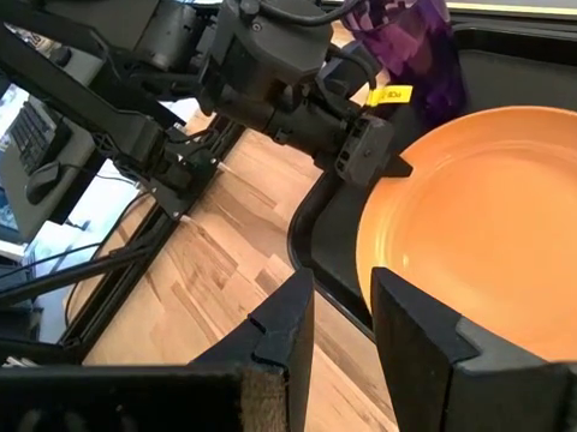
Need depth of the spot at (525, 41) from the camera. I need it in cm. The spot at (525, 41) sits about 39.8 cm away.
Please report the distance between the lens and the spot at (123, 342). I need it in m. Depth: 0.637 m.
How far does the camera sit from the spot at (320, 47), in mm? I'd estimate 275 mm.
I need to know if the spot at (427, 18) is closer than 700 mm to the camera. Yep
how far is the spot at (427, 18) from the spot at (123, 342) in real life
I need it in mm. Straight line: 619 mm.
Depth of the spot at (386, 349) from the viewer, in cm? Roughly 9.0 cm from the viewpoint.
